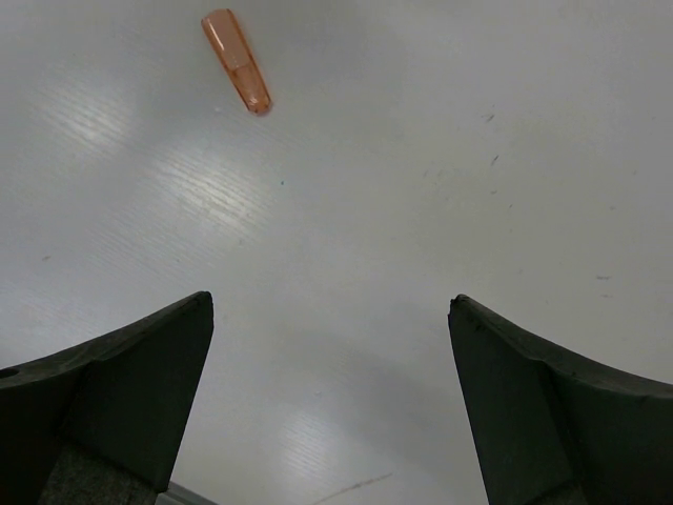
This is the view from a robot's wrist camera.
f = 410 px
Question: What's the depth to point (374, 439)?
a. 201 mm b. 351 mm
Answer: b.

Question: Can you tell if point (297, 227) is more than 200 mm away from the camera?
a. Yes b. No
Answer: a.

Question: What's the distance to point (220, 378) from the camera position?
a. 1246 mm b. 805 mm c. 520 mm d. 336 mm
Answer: d.

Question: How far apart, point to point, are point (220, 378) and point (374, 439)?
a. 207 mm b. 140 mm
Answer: b.

